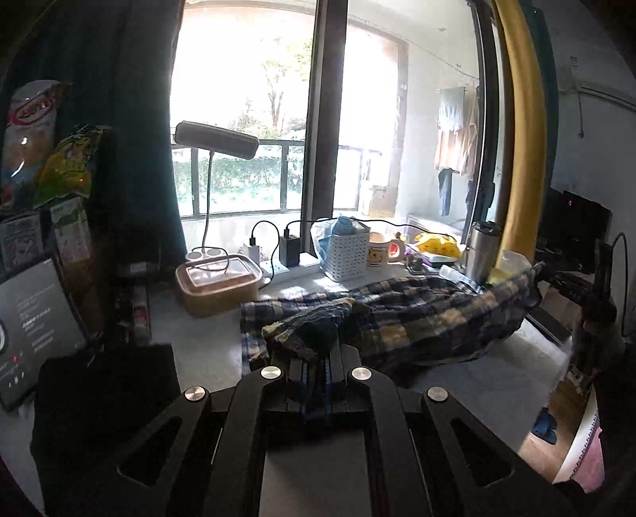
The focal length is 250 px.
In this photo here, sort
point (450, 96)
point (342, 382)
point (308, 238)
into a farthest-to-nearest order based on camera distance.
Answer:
point (450, 96)
point (308, 238)
point (342, 382)

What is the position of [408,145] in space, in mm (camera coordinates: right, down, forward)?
(902, -1154, 2065)

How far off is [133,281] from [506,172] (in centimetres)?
115.0

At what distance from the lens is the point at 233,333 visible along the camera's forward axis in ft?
1.246

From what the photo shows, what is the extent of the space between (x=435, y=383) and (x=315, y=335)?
0.270 metres

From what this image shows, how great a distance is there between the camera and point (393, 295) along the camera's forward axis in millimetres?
466

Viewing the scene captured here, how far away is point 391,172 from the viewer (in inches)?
86.58

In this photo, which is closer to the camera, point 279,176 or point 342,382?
point 342,382

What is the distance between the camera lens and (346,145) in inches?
84.32

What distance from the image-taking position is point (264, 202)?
2.079 meters

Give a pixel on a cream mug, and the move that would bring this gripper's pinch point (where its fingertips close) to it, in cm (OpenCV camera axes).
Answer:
[380,249], offset (16.3, -7.1, 47.3)

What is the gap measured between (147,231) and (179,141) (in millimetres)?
186

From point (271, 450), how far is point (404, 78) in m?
2.715

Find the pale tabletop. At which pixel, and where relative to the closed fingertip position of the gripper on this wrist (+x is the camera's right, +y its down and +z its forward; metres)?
(199, 346), offset (-0.184, 0.096, 0.208)

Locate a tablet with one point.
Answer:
(34,330)

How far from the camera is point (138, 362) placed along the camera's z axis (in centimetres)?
24.4

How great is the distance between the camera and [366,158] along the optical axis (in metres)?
2.247

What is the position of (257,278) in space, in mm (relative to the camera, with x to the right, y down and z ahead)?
(-110, 27, 451)

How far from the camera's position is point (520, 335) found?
0.367 metres

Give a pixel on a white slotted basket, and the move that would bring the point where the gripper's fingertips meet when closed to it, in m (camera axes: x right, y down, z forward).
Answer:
[345, 255], offset (0.066, -0.054, 0.417)

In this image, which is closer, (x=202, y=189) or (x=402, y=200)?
(x=202, y=189)

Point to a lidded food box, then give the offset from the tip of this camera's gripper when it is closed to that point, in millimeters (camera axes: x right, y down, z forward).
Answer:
(219, 284), offset (-173, 3, 281)
